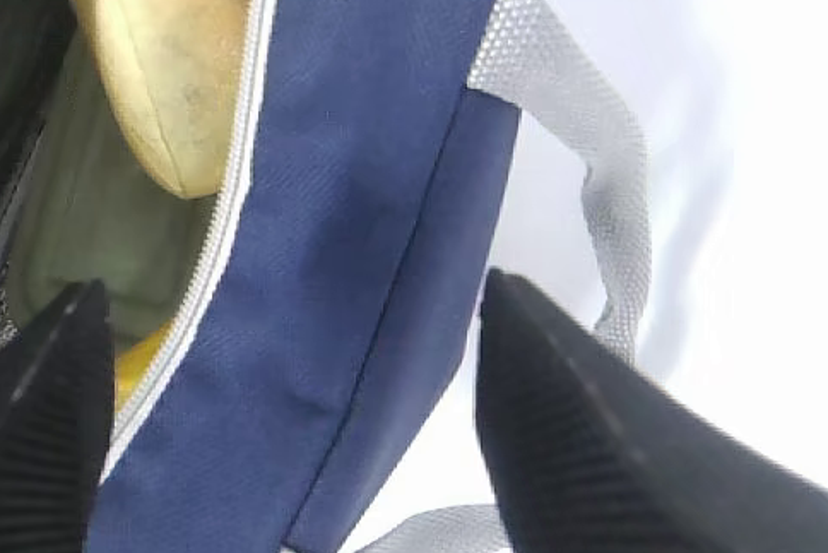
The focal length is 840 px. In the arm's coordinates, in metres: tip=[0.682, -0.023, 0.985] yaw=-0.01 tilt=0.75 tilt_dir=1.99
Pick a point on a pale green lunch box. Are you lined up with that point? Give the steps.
Pale green lunch box: at (100, 211)
Spot straight below the gripper: (372, 345)
Offset right in the picture ~ -0.122 m
Offset up in the picture ~ 0.051 m
Picture right, in the arm's axes = (cos(yaw), sin(yaw)) = (cos(-0.01), sin(-0.01)) = (1.000, -0.010)
Picture up, in the arm's axes = (-sin(yaw), cos(yaw)) = (0.010, 1.000)
Move = offset right * picture right + offset up * picture up = -0.122 * (1.000, -0.010) + 0.051 * (0.010, 1.000) = (-0.121, 0.052) m
New position = tip + move = (0.682, -0.023) + (-0.121, 0.052) = (0.561, 0.029) m
Distance to move = sqrt((-0.121)**2 + 0.052**2) = 0.132 m
Lined up (within 0.02 m)? 0.132 >= 0.02, so no
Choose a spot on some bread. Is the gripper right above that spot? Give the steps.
Bread: at (166, 38)
Spot straight below the gripper: (372, 345)
Offset right in the picture ~ -0.056 m
Offset up in the picture ~ 0.078 m
Picture right, in the arm's axes = (cos(yaw), sin(yaw)) = (cos(-0.01), sin(-0.01)) = (1.000, -0.010)
Picture up, in the arm's axes = (-sin(yaw), cos(yaw)) = (0.010, 1.000)
Move = offset right * picture right + offset up * picture up = -0.056 * (1.000, -0.010) + 0.078 * (0.010, 1.000) = (-0.055, 0.079) m
New position = tip + move = (0.682, -0.023) + (-0.055, 0.079) = (0.627, 0.056) m
Distance to move = sqrt((-0.055)**2 + 0.079**2) = 0.096 m
Lined up (within 0.02 m)? 0.096 >= 0.02, so no
